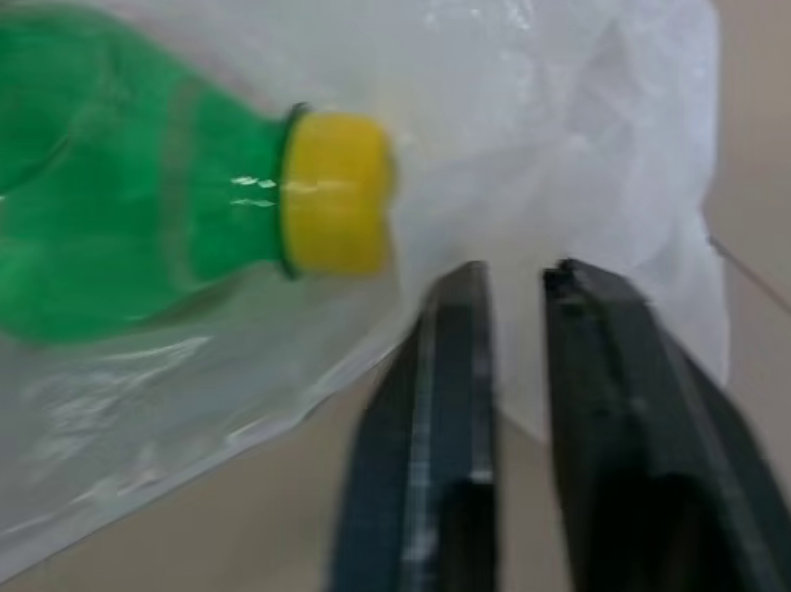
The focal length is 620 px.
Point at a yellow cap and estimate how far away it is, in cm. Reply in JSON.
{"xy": [335, 196], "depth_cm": 10.0}
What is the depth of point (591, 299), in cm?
7.8
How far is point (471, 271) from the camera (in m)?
0.089
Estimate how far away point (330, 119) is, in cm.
10.9
